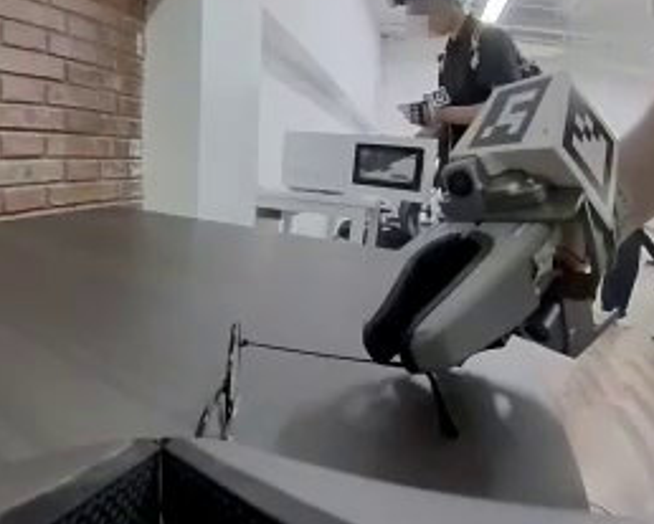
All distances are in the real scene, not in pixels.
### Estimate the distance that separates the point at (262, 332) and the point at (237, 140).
around 101.2 cm

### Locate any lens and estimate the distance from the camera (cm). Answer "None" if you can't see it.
(224, 386), 21.6 cm

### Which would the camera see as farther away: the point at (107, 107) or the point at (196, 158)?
the point at (196, 158)

